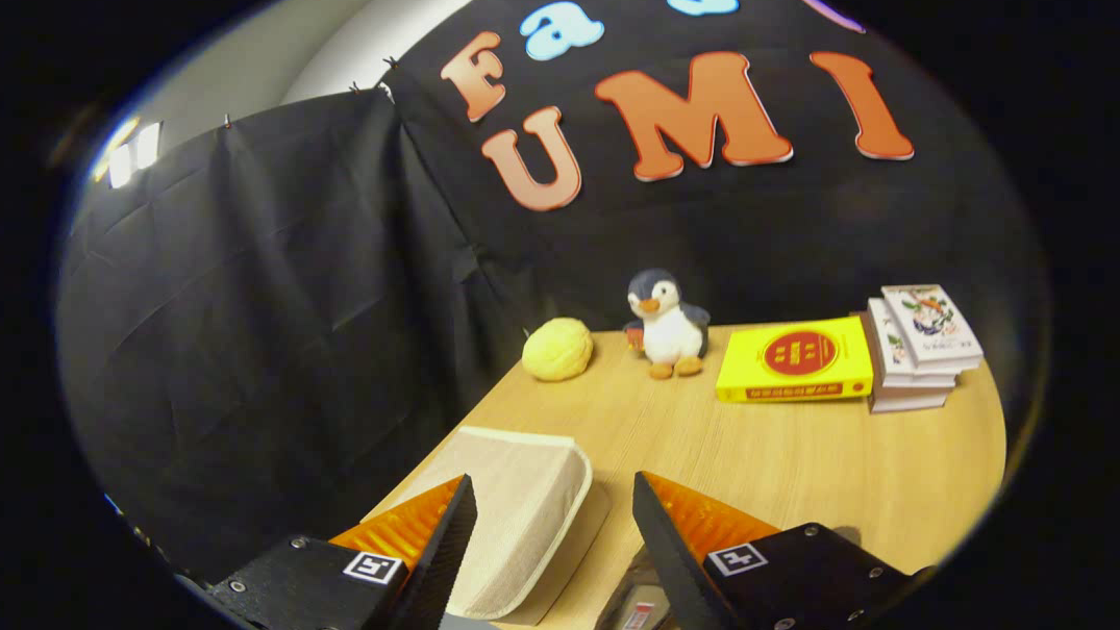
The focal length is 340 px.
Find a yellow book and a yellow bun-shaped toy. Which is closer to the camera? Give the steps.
Yellow book: at (794, 360), depth ≈ 45.6 cm
Yellow bun-shaped toy: at (558, 348), depth ≈ 75.0 cm
Comparison: 45.6 < 75.0
Closer: yellow book
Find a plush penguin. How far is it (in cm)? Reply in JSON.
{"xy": [674, 322], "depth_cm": 62.2}
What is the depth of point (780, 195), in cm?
51.2
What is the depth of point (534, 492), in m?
0.306
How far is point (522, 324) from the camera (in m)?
1.276
